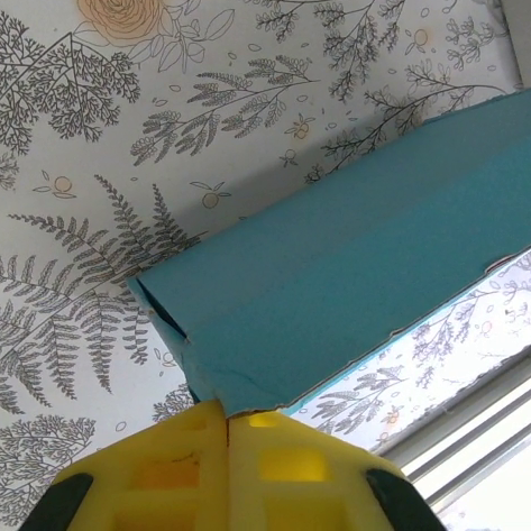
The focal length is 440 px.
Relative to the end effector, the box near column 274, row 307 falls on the right.
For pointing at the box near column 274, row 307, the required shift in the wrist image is up.
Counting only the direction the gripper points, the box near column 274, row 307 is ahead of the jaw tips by 1.8 centimeters.
